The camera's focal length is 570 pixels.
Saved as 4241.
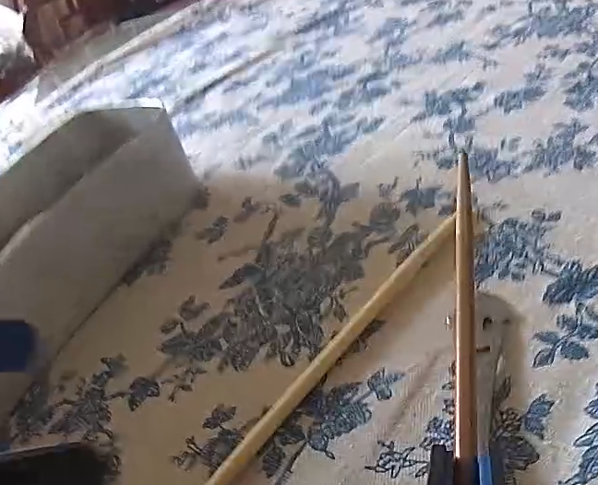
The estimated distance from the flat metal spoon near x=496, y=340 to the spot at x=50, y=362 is 20 cm.
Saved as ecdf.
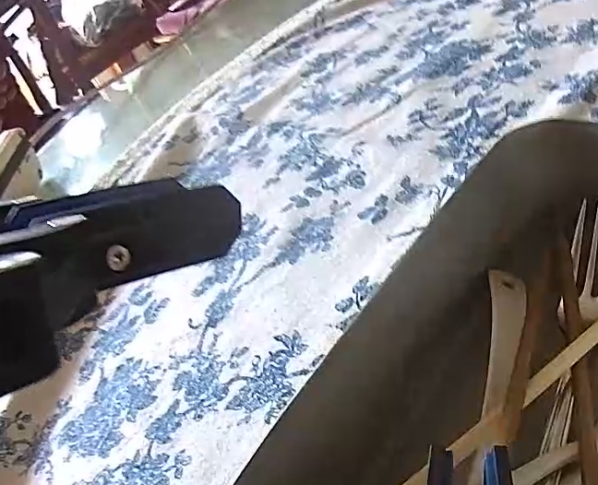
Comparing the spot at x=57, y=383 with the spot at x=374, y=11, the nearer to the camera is the spot at x=57, y=383.
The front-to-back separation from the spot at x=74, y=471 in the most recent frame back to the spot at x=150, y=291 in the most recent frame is 7 cm.
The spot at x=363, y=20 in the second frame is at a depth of 51 cm.
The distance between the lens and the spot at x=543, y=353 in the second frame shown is 18 cm.
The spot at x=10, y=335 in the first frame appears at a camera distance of 17 cm.
